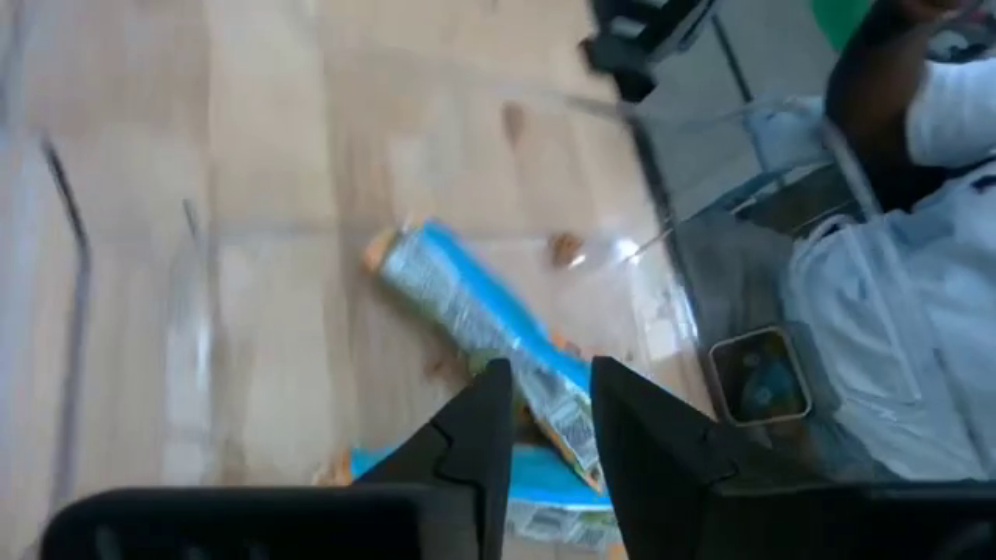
Relative to my fingers, the blue granola bar at (473,318) is on my left.
The remaining forward travel before the fingers are even with the blue granola bar at (473,318) is 76 mm.
